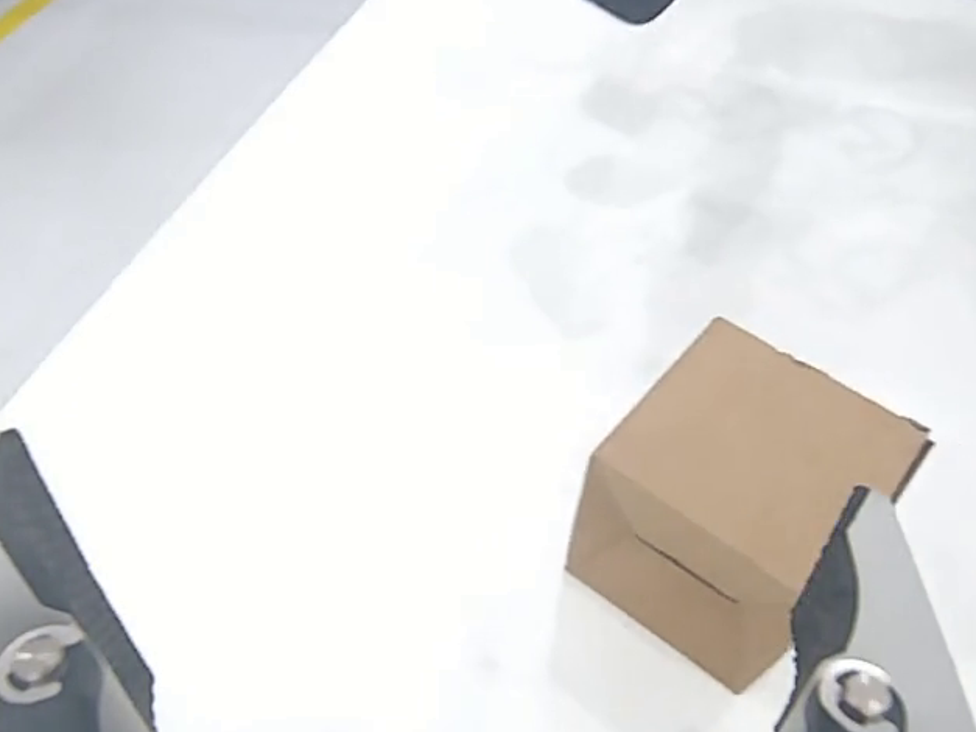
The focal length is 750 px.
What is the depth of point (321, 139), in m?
0.466
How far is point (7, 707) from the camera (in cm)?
7.3
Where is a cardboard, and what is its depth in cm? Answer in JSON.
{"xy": [715, 499], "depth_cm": 22.4}
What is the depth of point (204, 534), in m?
0.311
